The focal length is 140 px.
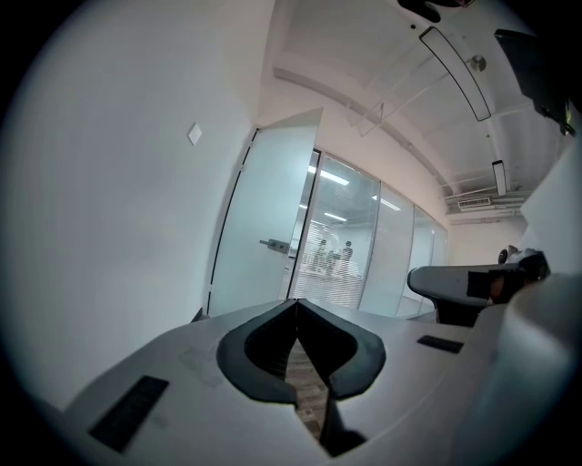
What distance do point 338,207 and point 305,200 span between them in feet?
1.536

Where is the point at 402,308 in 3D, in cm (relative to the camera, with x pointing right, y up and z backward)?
(218.7, -154.2, -210.9)

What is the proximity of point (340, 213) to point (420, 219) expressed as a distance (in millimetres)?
2122

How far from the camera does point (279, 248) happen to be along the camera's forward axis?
0.921m

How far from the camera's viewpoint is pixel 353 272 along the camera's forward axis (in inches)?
70.02

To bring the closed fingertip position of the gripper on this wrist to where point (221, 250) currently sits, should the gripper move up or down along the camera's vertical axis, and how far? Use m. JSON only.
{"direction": "down", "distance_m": 0.141}

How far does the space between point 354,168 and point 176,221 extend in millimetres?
2111

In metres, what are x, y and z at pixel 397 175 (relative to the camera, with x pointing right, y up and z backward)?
(1.916, 1.044, -2.054)

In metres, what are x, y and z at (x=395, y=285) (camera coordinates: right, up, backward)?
(1.813, -0.948, -2.028)

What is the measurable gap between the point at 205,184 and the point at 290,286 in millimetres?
1330

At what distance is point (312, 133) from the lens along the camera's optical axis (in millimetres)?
977

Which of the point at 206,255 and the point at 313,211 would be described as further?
the point at 313,211

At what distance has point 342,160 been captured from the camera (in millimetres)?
1739

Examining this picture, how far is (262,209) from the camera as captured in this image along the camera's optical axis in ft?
3.614

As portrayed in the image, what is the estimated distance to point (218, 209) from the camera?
1.296 m

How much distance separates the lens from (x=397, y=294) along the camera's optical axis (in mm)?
2060

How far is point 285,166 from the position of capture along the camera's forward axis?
106.3 centimetres

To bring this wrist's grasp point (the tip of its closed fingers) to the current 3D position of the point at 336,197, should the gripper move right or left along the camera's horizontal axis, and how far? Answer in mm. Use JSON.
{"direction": "right", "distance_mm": 562}

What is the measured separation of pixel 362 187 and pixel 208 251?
2134mm

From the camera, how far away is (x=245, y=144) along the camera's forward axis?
1.372 meters

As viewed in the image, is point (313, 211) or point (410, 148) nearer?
point (313, 211)

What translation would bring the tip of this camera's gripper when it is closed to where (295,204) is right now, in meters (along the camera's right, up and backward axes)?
(0.006, 0.245, -0.820)

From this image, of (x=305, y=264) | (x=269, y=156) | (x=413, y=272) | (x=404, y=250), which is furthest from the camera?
(x=404, y=250)

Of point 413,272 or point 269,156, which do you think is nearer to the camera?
point 413,272

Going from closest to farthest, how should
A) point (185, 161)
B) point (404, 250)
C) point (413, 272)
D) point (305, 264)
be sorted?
point (413, 272)
point (185, 161)
point (305, 264)
point (404, 250)

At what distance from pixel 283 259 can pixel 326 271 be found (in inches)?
38.03

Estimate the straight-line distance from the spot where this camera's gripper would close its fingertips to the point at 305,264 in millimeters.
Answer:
1524
